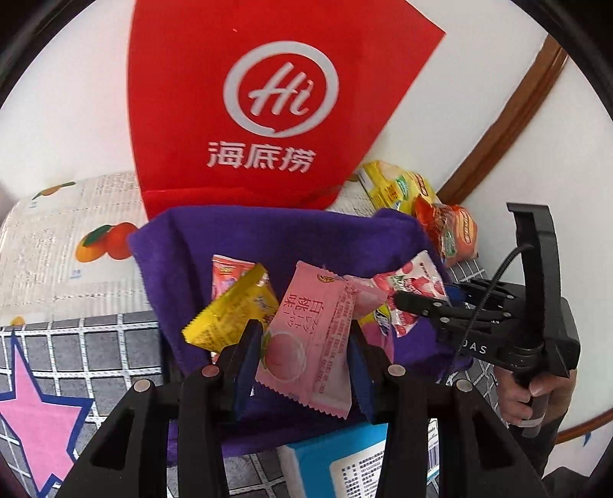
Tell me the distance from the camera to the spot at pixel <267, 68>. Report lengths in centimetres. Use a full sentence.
Relative to the camera, the spot at pixel <267, 68> sits at a depth of 11.4 centimetres.
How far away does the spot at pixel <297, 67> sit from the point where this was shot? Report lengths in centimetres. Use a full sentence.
The image puts the spot at pixel <297, 67> at a depth of 11.8 centimetres.
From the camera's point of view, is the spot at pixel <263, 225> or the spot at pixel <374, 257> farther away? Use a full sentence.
Depth comparison of the spot at pixel <374, 257> and the spot at pixel <263, 225>: the farther is the spot at pixel <374, 257>.
